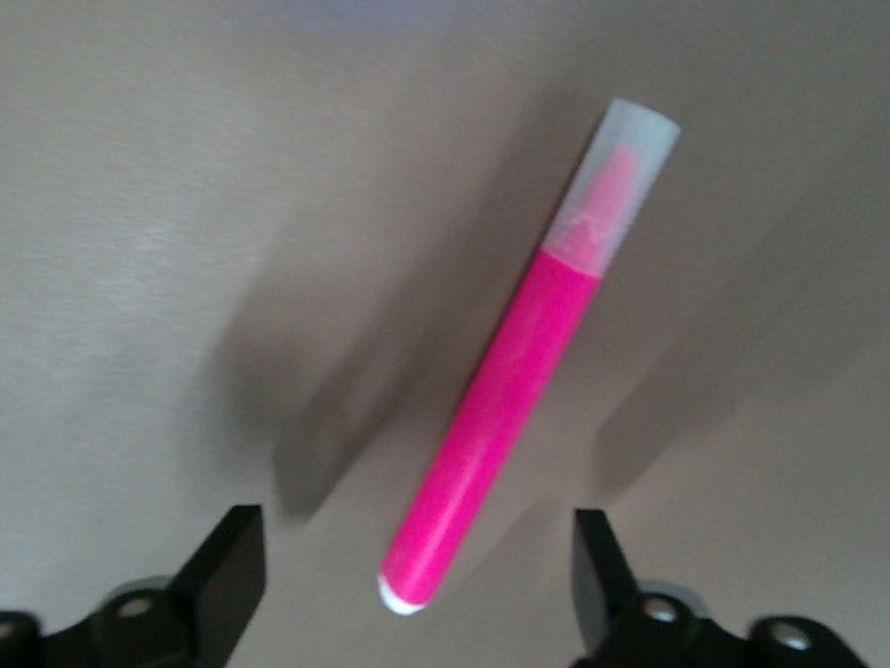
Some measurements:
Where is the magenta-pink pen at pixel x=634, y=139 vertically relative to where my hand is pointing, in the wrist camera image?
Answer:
Up 95 millimeters.
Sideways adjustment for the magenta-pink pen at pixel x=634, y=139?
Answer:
Right 46 millimeters.
